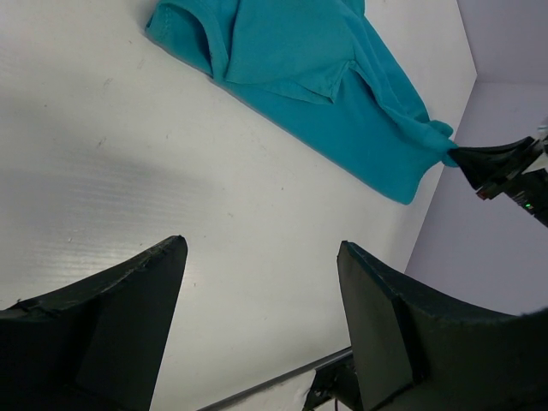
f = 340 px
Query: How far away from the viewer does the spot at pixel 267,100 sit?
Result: approx. 12.5 inches
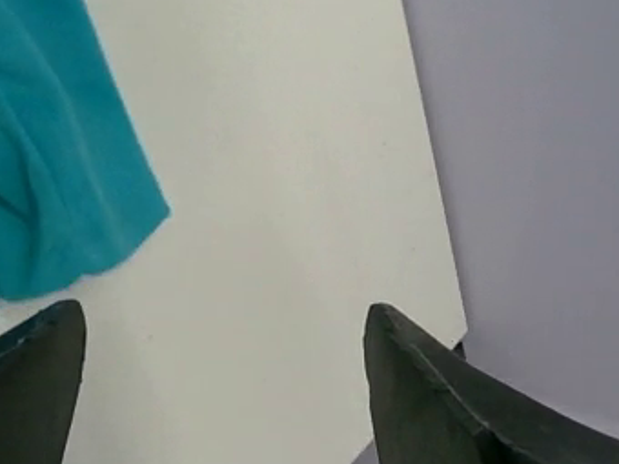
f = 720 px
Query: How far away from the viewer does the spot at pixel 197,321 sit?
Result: approx. 12.2 inches
